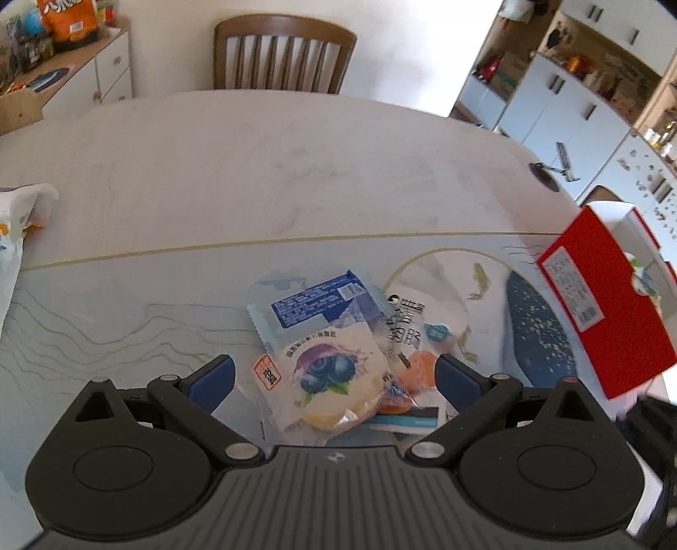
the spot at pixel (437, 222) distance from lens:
32.3 cm
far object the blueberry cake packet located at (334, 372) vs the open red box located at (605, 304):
The open red box
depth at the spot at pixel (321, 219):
28.4 cm
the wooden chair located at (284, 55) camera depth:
82.6 cm
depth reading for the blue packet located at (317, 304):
21.9 cm
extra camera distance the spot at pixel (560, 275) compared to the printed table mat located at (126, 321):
11.1 cm
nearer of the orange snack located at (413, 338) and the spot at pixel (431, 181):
The orange snack located at (413, 338)
